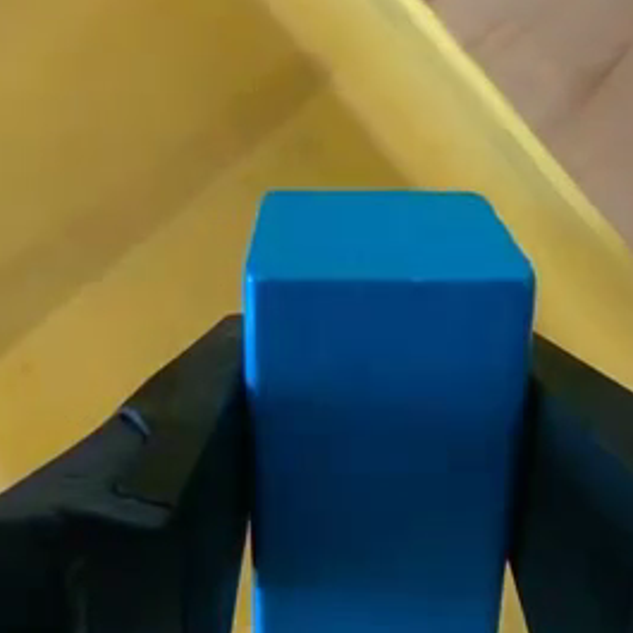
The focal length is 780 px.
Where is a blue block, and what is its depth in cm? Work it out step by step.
Location: (385, 271)
Edges: (252, 418), (521, 418)
Size in pixels = 521 − 252 = 269 px
True size ≈ 2.9 cm
Depth = focal length × true size / size in pixels = 780 × 2.9 / 269 = 8.4 cm
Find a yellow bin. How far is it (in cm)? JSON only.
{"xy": [94, 37], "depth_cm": 15.3}
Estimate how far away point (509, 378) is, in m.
0.08
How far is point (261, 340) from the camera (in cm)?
7.9
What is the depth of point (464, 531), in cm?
8.5
